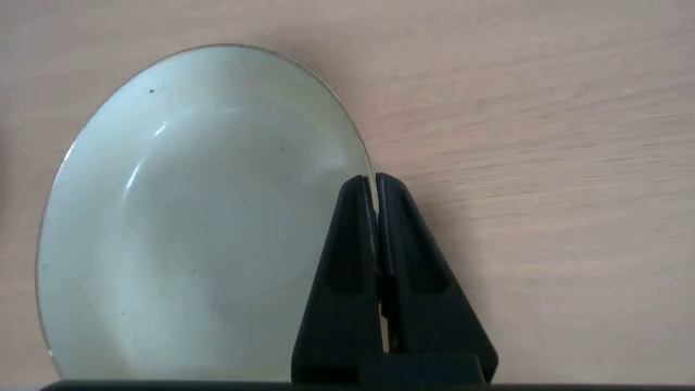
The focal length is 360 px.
> what depth is the spot at pixel (127, 217) at
6.8 in
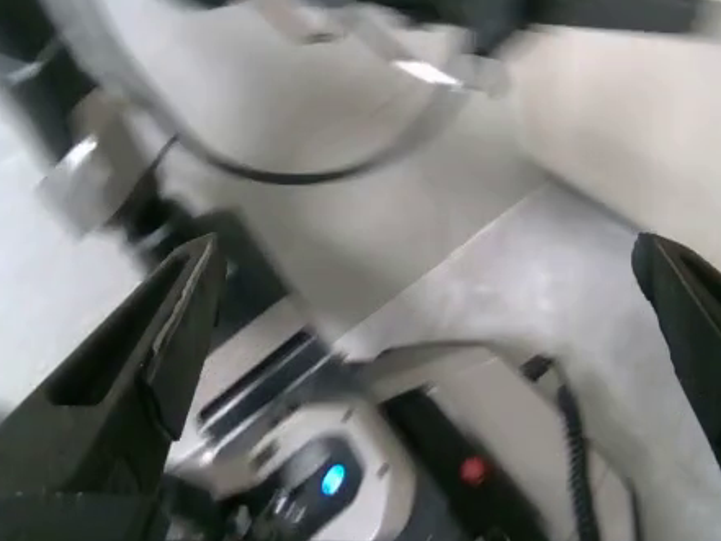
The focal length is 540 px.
> what depth is the spot at pixel (581, 353) at
35.0 in
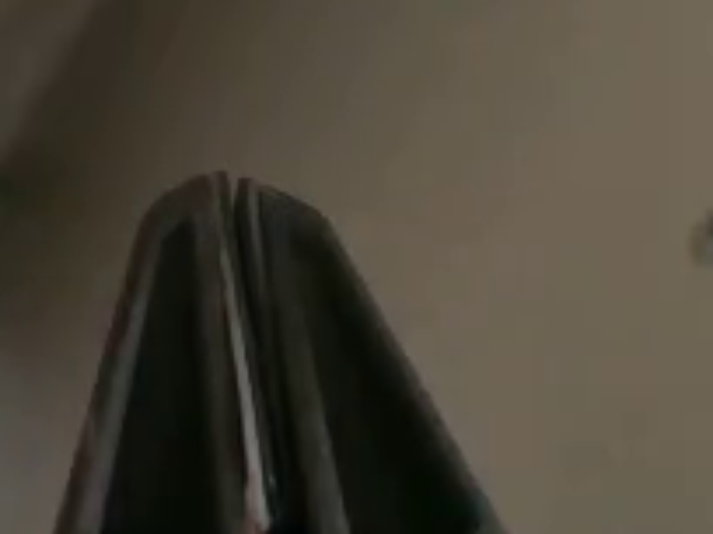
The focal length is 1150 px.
> what depth is the spot at pixel (78, 5) at
21.0 in
